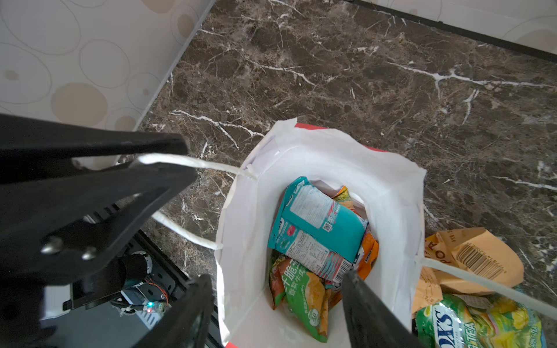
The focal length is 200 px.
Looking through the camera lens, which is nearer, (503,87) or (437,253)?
(437,253)

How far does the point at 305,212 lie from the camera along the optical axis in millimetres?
329

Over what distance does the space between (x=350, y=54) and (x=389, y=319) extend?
1.608 ft

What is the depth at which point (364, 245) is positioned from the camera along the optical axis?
0.312 m

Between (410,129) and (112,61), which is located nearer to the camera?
(410,129)

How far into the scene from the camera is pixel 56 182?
7.7 centimetres

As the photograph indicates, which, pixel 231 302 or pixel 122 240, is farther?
pixel 231 302

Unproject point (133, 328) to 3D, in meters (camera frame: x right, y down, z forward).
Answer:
(-0.323, 0.327, 0.434)

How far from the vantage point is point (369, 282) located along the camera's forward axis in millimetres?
277

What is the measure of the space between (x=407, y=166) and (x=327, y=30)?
436 millimetres

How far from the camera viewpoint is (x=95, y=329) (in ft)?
1.491

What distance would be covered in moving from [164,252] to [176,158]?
44.8 centimetres

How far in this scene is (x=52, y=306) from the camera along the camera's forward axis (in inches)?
11.25

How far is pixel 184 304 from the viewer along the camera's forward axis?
0.237 feet

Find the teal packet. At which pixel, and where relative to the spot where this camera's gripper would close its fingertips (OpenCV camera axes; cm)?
(316, 222), offset (6.4, 2.9, 22.9)

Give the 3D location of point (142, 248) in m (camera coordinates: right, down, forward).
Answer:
(-0.316, 0.166, 0.452)

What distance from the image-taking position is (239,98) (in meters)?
0.485

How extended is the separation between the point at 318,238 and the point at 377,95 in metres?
0.302
